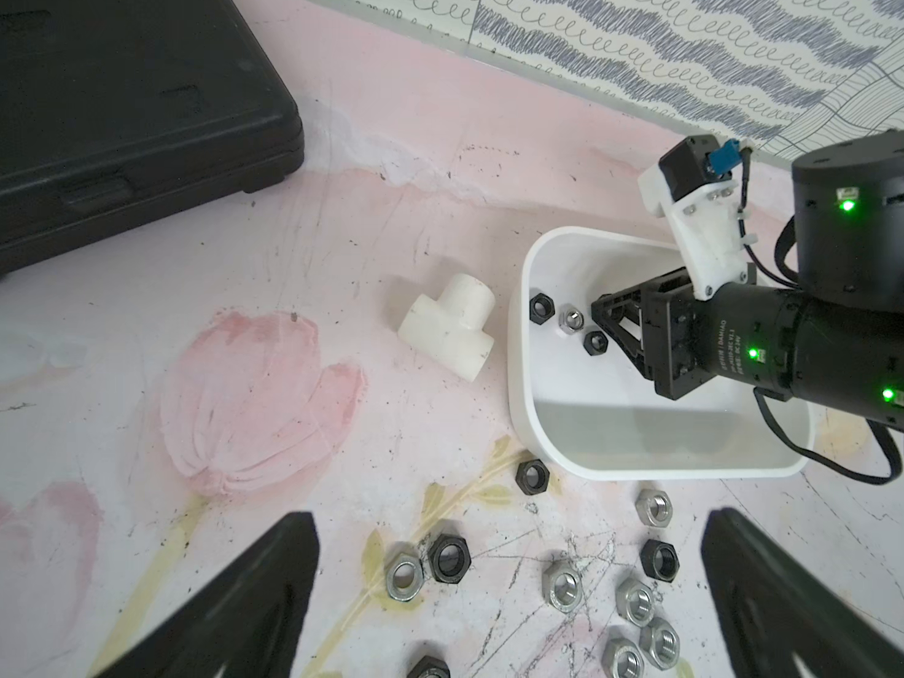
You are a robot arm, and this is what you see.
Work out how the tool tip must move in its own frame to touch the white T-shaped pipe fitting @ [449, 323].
Left by 44 mm, down by 54 mm and forward by 187 mm.
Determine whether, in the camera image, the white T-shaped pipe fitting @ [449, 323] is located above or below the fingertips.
Above.
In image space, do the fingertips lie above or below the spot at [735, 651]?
Above.
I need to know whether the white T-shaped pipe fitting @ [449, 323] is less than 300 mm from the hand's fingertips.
Yes.
